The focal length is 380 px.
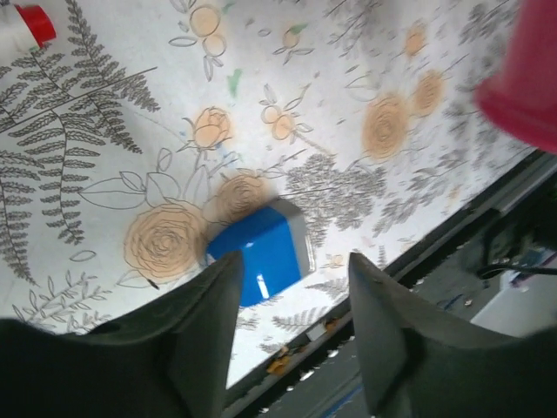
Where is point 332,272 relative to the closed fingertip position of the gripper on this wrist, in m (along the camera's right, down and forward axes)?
(0.030, 0.023, 0.104)

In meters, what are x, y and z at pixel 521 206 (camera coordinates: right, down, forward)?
(0.253, -0.002, 0.372)

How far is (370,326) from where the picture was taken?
10.0 cm

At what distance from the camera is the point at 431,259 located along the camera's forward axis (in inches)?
13.16

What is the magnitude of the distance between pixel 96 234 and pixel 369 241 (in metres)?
0.175

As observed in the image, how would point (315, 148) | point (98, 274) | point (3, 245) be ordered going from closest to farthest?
point (3, 245) < point (98, 274) < point (315, 148)

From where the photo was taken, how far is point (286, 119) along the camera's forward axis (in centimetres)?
19.2

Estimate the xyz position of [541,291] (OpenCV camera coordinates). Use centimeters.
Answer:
(38.0, 11.9, 51.3)

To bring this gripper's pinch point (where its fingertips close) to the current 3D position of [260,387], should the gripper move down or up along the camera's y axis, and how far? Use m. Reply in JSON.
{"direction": "down", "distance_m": 0.112}

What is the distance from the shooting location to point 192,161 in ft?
0.569

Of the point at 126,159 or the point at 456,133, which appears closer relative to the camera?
the point at 126,159

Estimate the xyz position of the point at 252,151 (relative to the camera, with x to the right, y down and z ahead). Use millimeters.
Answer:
(-12, -28, 188)

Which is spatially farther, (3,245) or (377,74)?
(377,74)

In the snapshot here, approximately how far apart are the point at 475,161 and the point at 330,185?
159mm

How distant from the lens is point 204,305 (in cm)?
9.1

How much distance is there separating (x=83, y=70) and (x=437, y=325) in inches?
5.61

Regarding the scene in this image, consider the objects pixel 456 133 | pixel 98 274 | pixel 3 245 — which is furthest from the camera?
pixel 456 133

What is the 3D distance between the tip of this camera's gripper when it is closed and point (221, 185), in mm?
59

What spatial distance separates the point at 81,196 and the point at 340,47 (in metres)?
0.143

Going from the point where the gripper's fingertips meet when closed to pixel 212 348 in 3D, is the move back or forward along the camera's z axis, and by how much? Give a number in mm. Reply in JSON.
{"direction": "back", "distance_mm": 51}

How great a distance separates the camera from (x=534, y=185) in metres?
0.382

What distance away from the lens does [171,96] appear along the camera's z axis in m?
0.159

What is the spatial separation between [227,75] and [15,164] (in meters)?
0.089

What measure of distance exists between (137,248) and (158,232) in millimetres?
12

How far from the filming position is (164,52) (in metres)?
0.152

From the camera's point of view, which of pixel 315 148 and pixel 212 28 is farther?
pixel 315 148

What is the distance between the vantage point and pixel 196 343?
8.4 cm
